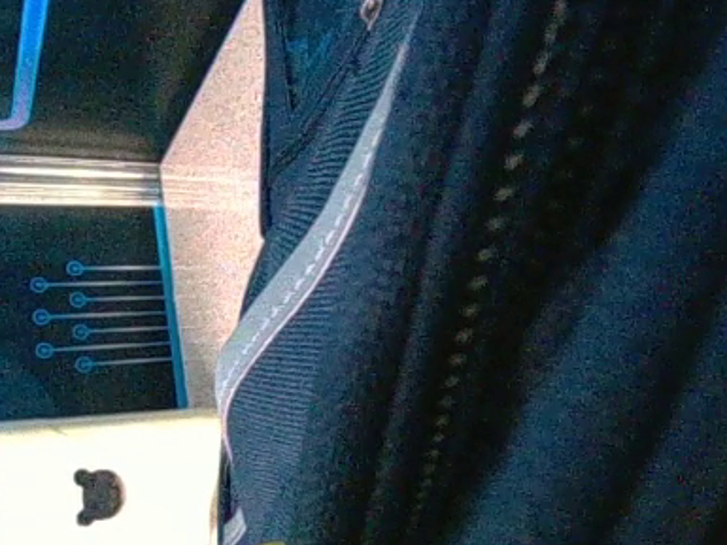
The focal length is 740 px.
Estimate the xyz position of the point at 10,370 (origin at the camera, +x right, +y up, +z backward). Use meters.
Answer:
(-0.365, -0.101, -0.746)

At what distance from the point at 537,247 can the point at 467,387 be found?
0.015 metres

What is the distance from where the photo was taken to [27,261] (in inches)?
31.11

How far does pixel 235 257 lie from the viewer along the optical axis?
2.047 ft

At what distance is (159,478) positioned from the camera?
1.927 ft

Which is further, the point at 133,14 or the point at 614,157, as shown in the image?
the point at 133,14

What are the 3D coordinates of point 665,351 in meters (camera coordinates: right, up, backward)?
(0.025, -0.007, -0.061)

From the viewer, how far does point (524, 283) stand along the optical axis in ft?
0.234

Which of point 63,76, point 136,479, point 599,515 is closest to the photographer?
point 599,515

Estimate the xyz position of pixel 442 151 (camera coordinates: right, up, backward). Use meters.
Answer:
(0.007, 0.011, -0.069)

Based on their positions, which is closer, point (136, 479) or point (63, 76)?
point (136, 479)

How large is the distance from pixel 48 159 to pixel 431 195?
82.9cm

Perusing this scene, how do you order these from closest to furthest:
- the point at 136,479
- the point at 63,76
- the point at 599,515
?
the point at 599,515 < the point at 136,479 < the point at 63,76

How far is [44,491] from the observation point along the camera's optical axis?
0.540 metres

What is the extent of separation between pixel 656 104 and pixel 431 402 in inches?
1.34

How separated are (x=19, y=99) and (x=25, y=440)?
0.346 meters

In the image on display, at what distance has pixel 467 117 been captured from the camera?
68mm

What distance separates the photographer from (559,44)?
66 mm

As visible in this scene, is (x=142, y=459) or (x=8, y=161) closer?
(x=142, y=459)

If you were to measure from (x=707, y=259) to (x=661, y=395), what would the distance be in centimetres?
1.2

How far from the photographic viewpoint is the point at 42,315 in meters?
0.777

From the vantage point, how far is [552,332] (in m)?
0.070

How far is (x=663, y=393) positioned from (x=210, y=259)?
2.100ft
